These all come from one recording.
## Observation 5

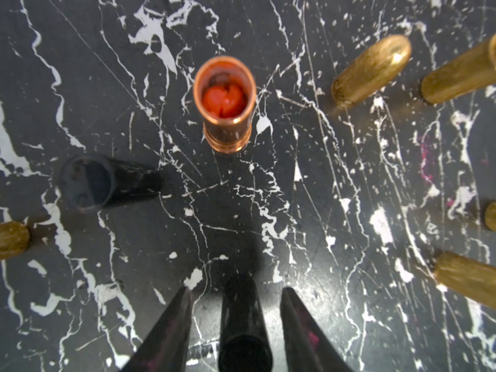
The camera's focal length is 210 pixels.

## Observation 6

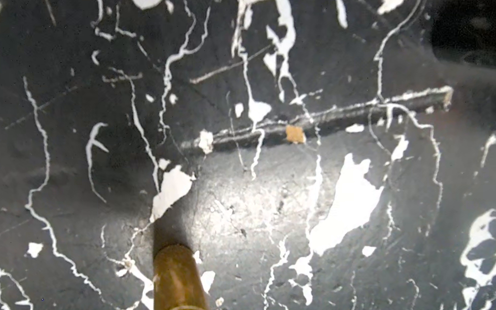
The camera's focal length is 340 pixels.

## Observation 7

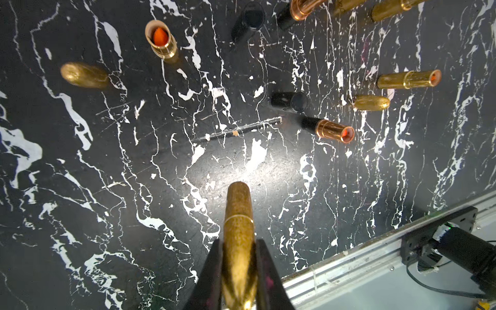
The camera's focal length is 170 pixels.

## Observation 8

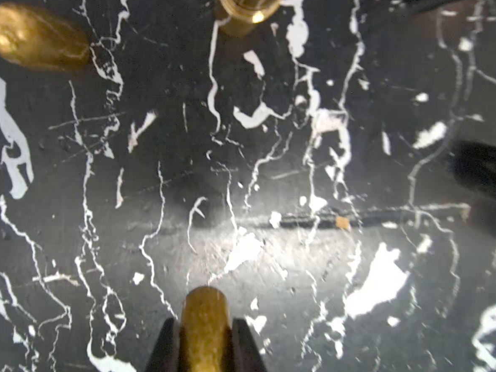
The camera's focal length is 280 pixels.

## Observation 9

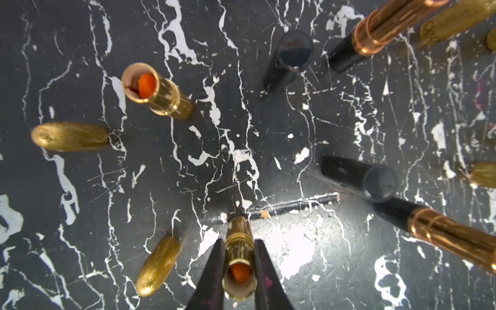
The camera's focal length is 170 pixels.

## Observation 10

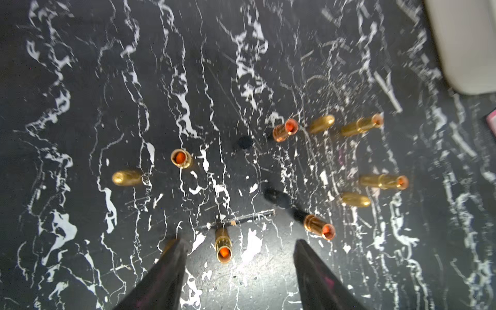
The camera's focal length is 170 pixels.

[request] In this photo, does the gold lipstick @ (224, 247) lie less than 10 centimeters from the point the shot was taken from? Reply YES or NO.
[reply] NO.
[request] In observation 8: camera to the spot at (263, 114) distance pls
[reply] 12.3 centimeters.
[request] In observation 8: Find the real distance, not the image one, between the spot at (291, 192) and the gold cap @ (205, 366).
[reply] 7.9 centimeters.
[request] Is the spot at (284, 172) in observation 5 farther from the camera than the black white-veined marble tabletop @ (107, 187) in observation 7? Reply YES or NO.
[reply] NO.
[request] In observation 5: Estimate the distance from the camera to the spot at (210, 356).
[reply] 11.7 centimeters.
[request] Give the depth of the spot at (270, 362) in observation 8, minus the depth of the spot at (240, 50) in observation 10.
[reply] -10.1 centimeters.
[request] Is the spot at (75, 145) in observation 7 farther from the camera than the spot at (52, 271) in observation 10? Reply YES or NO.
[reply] NO.
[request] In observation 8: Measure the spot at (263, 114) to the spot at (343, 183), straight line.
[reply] 4.9 centimeters.
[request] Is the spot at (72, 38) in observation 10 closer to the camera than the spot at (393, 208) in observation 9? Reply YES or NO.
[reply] NO.
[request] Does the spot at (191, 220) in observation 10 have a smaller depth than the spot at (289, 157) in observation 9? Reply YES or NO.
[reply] NO.
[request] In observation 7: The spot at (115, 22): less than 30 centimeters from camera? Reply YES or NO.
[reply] YES.
